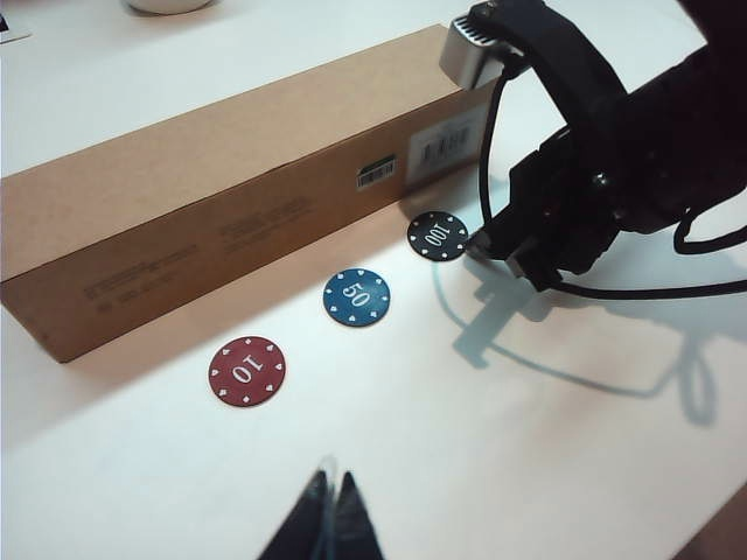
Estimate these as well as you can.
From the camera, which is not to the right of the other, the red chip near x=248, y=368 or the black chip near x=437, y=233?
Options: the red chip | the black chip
the red chip
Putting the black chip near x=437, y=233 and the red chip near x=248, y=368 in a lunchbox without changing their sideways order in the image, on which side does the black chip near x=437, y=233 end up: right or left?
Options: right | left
right
